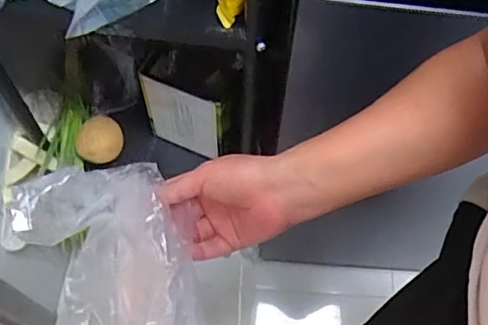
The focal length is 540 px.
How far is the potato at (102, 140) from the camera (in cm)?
95.9
